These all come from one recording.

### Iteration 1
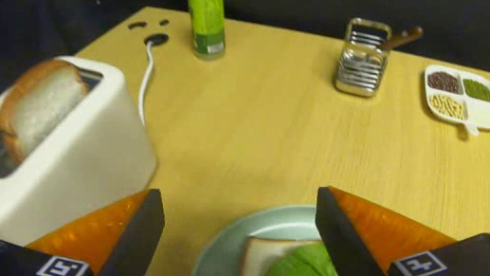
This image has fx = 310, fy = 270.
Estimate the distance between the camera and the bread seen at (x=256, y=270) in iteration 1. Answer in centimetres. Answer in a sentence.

The z-distance from the camera to the bread seen at (x=256, y=270) in iteration 1 is 27.0 centimeters.

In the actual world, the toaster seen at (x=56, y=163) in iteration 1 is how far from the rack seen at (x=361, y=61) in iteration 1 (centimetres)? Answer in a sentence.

The segment joining the toaster seen at (x=56, y=163) in iteration 1 and the rack seen at (x=361, y=61) in iteration 1 has a length of 44.5 centimeters.


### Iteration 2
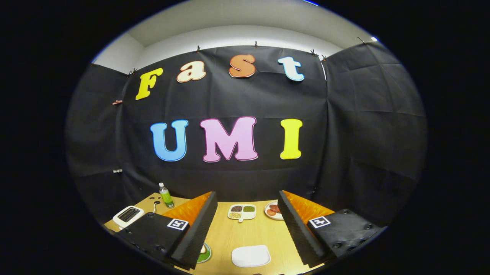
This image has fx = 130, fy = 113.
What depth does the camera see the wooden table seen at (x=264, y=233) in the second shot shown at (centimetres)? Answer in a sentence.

The depth at the wooden table seen at (x=264, y=233) in the second shot shown is 42.6 centimeters.

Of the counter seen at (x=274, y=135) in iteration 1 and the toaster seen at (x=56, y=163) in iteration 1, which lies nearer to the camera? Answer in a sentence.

Comparing the counter seen at (x=274, y=135) in iteration 1 with the toaster seen at (x=56, y=163) in iteration 1, the nearer to the camera is the toaster.

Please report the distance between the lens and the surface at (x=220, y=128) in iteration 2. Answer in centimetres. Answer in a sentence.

The camera sees the surface at (x=220, y=128) in iteration 2 at a depth of 76.8 centimeters.

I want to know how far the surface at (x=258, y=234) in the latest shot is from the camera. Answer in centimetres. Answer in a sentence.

The distance between the lens and the surface at (x=258, y=234) in the latest shot is 41.9 centimeters.

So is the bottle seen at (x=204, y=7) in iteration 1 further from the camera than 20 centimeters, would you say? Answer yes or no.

yes

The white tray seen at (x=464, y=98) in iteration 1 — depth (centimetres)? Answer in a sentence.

The white tray seen at (x=464, y=98) in iteration 1 appears at a camera distance of 42.9 centimeters.

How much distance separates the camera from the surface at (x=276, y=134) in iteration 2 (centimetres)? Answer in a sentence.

From the lens, the surface at (x=276, y=134) in iteration 2 is about 79.9 centimeters away.

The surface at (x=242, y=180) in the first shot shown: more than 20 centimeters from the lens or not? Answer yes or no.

yes

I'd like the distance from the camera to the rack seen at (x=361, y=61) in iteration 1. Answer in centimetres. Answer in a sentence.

The photo places the rack seen at (x=361, y=61) in iteration 1 at a depth of 45.7 centimeters.

